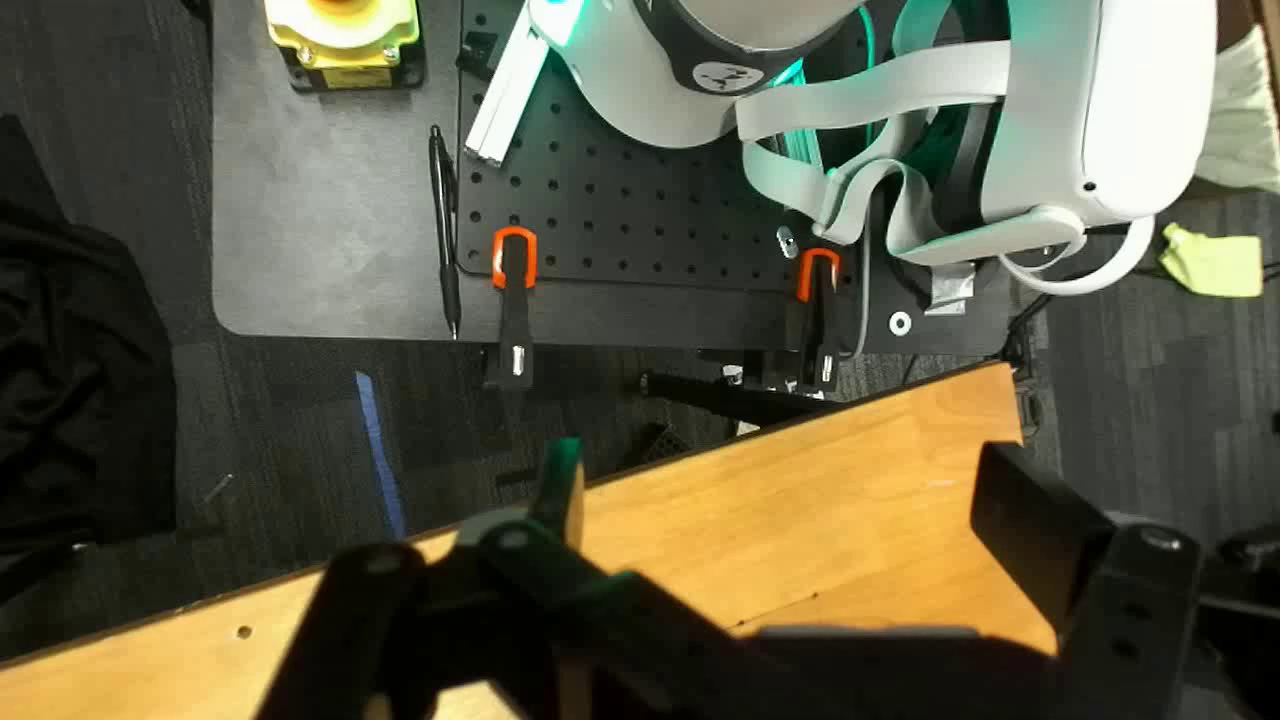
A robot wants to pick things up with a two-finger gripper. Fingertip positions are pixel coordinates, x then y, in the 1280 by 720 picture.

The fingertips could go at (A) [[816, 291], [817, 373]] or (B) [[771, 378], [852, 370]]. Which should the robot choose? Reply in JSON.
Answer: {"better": "B", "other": "too_narrow"}

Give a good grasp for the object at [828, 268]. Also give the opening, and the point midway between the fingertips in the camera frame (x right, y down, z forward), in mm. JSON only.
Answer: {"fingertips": [[781, 319], [851, 346]], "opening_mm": 65, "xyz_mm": [137, -24, 571]}

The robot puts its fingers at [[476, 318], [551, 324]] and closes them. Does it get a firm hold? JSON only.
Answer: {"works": true}

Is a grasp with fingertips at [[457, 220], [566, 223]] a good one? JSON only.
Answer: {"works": false, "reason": "slips"}

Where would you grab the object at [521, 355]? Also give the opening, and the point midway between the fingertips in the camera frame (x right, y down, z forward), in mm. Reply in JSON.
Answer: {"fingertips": [[485, 306], [542, 310]], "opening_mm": 39, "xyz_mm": [-88, -38, 508]}

